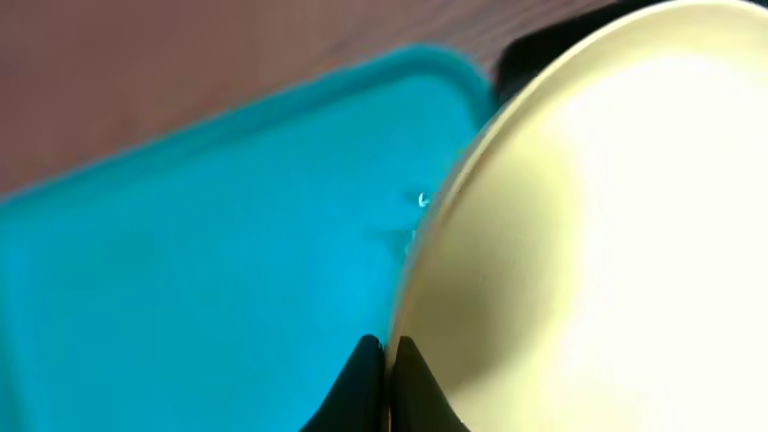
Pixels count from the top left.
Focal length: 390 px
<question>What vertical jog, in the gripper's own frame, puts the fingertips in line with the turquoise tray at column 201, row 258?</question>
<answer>Down 7.9 cm.</answer>
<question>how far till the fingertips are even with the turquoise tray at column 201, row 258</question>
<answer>16.9 cm.</answer>
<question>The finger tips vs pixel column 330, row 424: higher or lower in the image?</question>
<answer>Higher.</answer>
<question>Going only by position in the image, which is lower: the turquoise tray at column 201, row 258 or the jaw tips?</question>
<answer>The jaw tips.</answer>
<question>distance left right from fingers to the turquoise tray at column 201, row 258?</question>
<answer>Left 13.4 cm.</answer>
